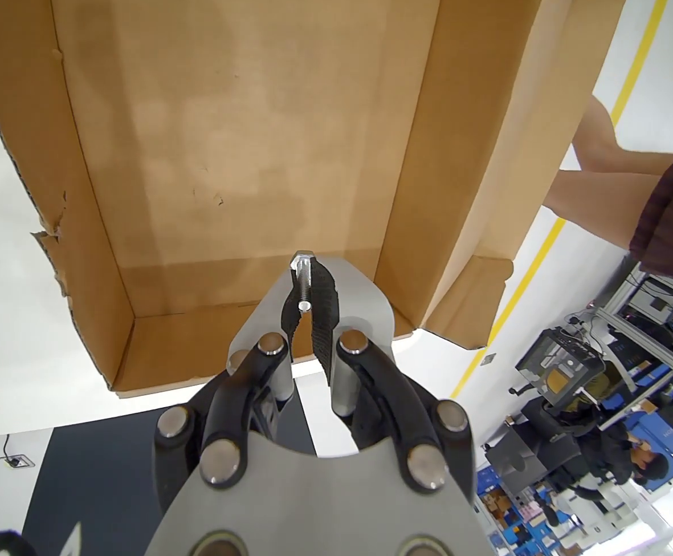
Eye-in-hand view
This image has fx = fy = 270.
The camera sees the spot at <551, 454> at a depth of 119.9 in.
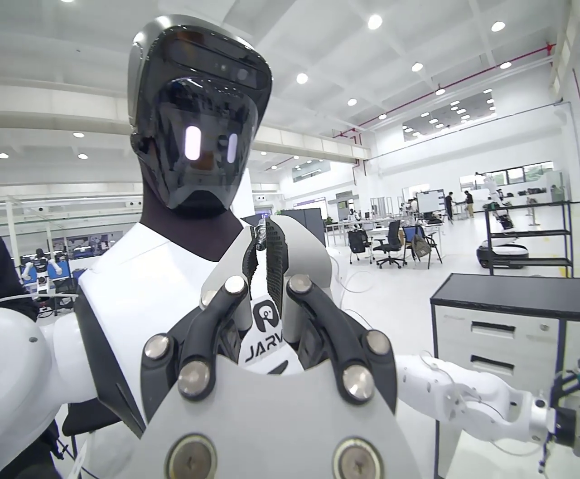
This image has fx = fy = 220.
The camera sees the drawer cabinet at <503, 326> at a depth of 25.4 in.
